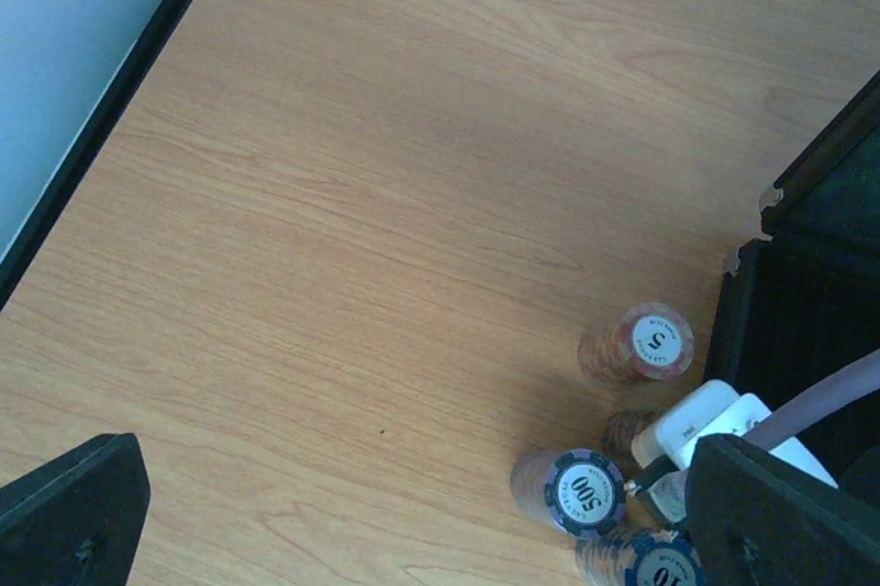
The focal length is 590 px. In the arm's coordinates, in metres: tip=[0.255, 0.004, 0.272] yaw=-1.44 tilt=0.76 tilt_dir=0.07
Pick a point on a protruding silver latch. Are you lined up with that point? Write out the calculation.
Protruding silver latch: at (773, 194)
Where the gripper would land if it went straight down: (387, 460)
Gap right in the picture: about 0.228 m
Gap up in the picture: about 0.152 m
Picture right, in the arm's axes = (cos(yaw), sin(yaw)) = (cos(-1.44), sin(-1.44)) = (0.130, -0.991)
Picture up, in the arm's axes = (-sin(yaw), cos(yaw)) = (0.991, 0.130)
Move = gap right * picture right + gap up * picture up = 0.228 * (0.130, -0.991) + 0.152 * (0.991, 0.130) = (0.180, -0.206) m
New position = tip + move = (0.255, 0.004) + (0.180, -0.206) = (0.435, -0.202) m
Length of the move = sqrt(0.180^2 + (-0.206)^2) = 0.274 m
Lined up (within 0.02 m)? 0.274 >= 0.02, so no
